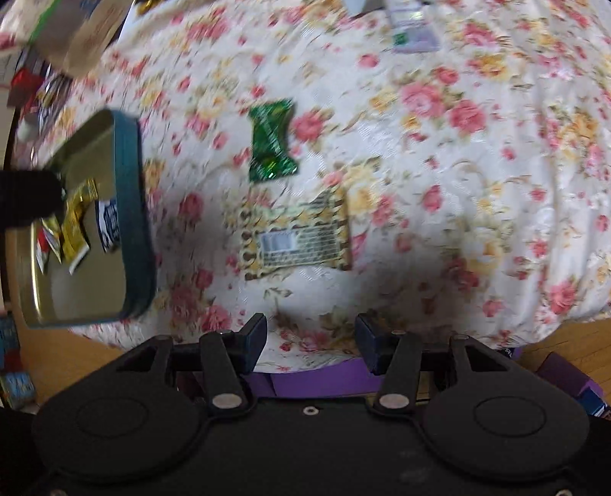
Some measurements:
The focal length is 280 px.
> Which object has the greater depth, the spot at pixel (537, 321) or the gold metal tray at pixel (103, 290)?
The gold metal tray at pixel (103, 290).
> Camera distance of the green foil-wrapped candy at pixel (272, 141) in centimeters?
17.7 cm.
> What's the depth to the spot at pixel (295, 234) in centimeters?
18.0 cm.
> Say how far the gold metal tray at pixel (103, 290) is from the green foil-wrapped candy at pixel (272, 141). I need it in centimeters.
22.5 cm.
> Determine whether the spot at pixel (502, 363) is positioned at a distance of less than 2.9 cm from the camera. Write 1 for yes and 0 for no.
0
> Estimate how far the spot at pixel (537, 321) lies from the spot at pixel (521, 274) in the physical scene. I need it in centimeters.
4.0 cm.
